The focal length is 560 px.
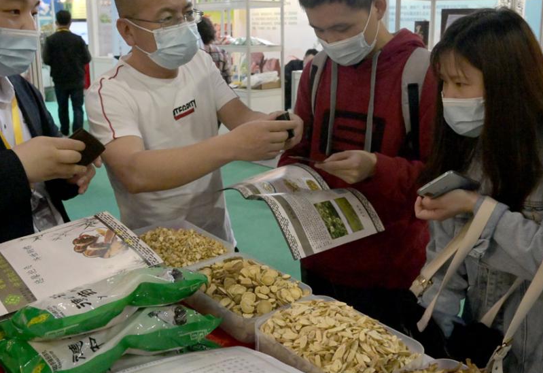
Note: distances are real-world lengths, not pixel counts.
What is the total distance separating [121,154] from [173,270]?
0.63 metres

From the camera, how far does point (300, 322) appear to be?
1.02m

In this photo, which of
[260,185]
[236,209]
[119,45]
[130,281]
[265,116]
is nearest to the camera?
[130,281]

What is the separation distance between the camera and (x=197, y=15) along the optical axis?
1915mm

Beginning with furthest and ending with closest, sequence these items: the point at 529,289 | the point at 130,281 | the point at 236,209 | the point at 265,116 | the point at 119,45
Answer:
the point at 119,45 > the point at 236,209 > the point at 265,116 > the point at 529,289 > the point at 130,281

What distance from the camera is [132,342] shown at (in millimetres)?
933

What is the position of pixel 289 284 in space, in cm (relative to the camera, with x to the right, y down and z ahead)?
(4, 20, 117)

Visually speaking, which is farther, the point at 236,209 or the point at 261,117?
the point at 236,209

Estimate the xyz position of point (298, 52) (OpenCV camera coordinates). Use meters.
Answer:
(0.37, -1.82, 7.53)

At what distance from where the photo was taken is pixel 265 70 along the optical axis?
6789 millimetres

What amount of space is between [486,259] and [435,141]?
355 mm

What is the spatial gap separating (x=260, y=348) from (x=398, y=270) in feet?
2.76

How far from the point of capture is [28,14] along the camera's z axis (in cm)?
147

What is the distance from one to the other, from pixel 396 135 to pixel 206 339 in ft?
2.93

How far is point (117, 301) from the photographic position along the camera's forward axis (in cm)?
93

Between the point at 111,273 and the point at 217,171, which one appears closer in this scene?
the point at 111,273

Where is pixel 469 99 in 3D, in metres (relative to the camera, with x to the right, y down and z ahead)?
(0.47, -0.20, 1.33)

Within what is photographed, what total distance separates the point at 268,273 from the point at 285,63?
21.3ft

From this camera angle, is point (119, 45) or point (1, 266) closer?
point (1, 266)

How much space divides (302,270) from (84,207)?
3.96 m

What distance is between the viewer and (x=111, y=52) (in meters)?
9.91

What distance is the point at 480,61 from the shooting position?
1302 mm

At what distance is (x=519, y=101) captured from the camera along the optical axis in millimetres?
1283
